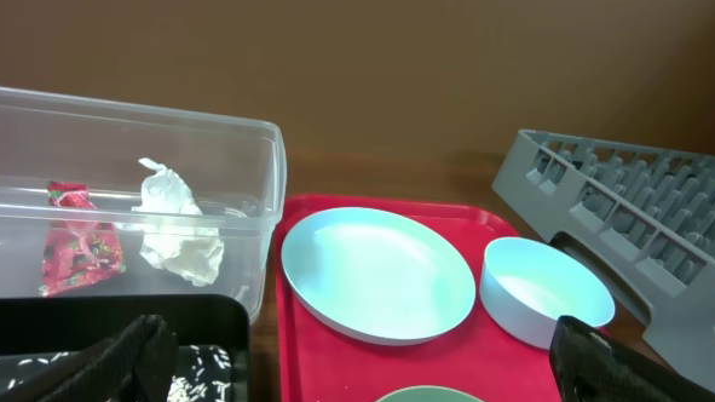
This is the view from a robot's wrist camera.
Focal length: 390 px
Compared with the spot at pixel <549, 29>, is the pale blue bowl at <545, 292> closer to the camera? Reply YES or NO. YES
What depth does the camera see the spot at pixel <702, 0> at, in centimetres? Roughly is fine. It's 62 cm away.
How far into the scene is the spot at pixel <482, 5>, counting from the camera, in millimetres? I'd say 565 mm.
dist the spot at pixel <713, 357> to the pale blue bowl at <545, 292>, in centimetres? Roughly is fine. About 14 cm.
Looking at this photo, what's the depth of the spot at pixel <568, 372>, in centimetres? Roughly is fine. Roughly 9 cm from the viewpoint.
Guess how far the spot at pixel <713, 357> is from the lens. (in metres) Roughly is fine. I'd say 0.33 m.
